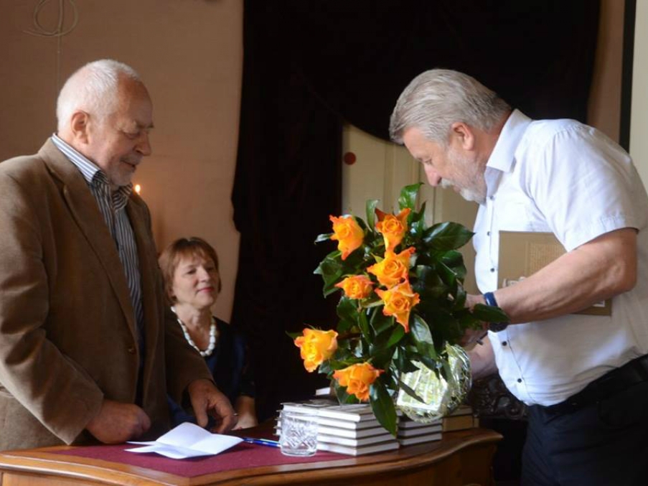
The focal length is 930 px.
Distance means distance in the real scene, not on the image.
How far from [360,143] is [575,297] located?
12.1ft

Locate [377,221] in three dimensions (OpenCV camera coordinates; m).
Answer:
(0.12, -0.05, 2.05)

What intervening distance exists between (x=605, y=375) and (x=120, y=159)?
138cm

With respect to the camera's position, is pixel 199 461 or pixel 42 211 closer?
pixel 199 461

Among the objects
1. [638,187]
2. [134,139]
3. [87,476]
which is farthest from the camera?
[134,139]

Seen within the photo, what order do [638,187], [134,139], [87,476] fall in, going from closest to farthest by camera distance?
[87,476] → [638,187] → [134,139]

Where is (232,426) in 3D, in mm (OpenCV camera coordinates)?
(-254, 508, 2575)

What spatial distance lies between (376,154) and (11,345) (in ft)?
12.3

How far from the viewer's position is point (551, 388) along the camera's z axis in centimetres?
216

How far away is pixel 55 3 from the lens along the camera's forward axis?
508 cm

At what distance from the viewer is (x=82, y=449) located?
207cm

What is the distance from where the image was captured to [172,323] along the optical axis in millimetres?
2806

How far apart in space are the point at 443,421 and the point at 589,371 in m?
0.44

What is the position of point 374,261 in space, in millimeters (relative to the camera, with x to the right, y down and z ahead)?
(112, 41, 2050)

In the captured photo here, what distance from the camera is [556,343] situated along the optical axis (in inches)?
85.3

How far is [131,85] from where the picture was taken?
257 centimetres

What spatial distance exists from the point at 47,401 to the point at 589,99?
4389 mm

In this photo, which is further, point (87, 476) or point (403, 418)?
point (403, 418)

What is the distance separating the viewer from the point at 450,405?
2.15m

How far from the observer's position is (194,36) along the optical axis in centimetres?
539

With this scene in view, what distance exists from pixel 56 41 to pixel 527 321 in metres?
3.77

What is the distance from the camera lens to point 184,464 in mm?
1863

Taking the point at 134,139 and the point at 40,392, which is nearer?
the point at 40,392
